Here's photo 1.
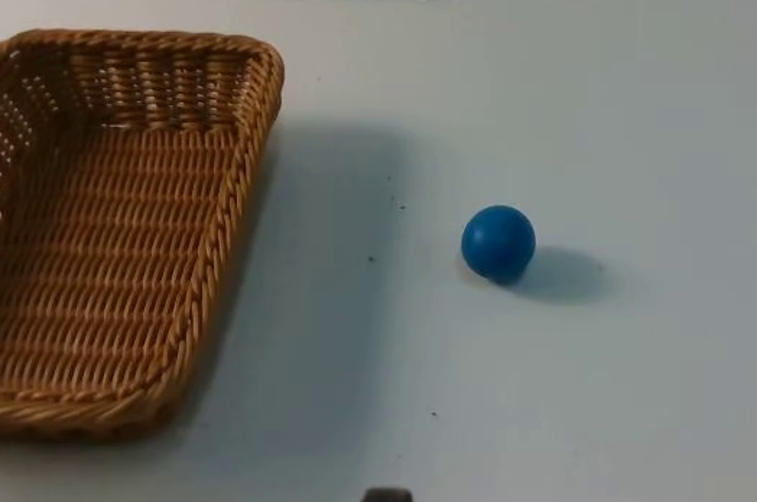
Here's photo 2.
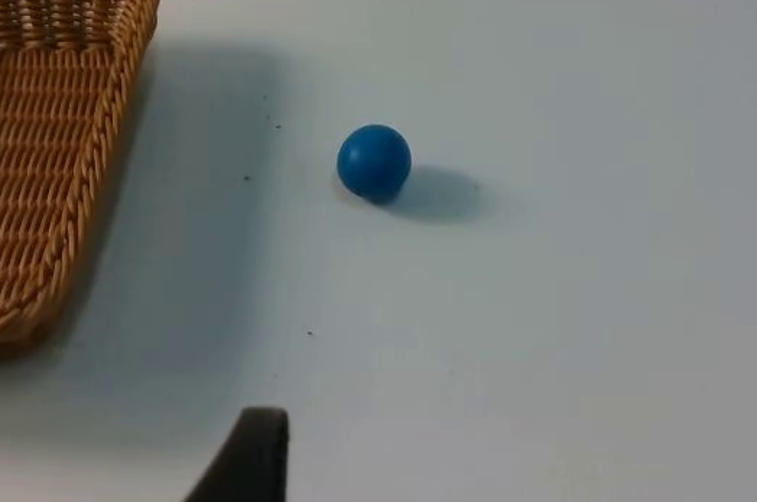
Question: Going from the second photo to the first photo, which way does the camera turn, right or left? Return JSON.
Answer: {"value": "left"}

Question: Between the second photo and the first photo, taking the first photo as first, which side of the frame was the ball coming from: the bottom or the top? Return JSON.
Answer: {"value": "the bottom"}

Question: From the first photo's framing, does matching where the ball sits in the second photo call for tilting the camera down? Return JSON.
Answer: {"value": "yes"}

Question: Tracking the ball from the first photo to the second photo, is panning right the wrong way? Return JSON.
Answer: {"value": "yes"}

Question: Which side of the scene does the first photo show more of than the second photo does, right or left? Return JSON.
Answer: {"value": "left"}

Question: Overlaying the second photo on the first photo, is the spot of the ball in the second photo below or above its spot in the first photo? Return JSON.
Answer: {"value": "above"}

